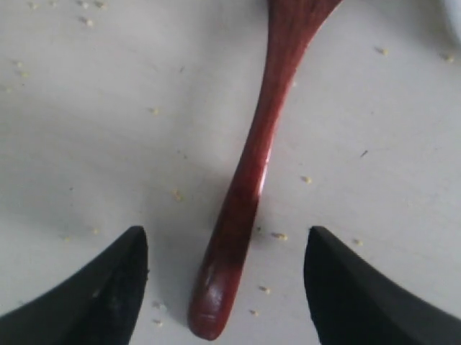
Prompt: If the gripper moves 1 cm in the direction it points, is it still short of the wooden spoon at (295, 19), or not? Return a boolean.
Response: true

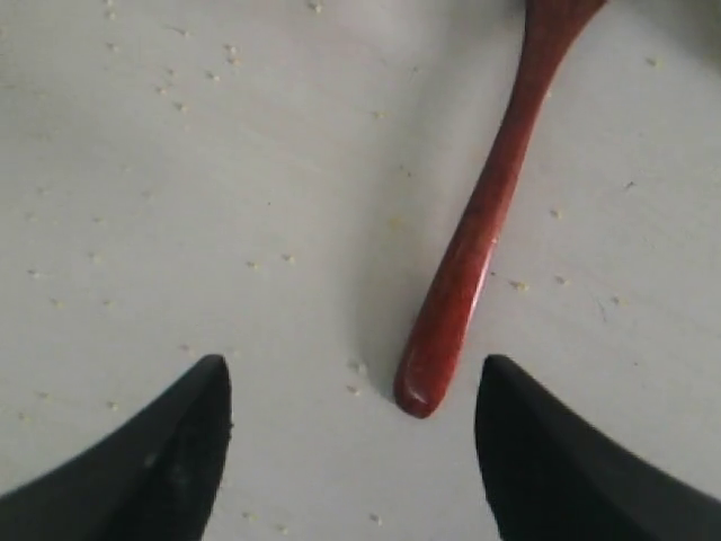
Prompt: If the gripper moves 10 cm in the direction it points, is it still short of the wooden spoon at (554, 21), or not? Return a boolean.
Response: false

